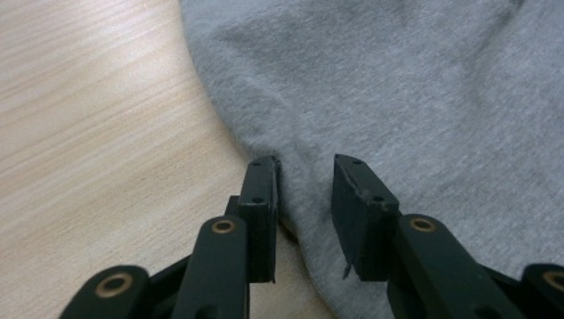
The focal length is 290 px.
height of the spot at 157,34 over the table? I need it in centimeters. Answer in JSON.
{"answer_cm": 0.0}
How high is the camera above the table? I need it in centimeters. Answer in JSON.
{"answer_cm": 11.0}
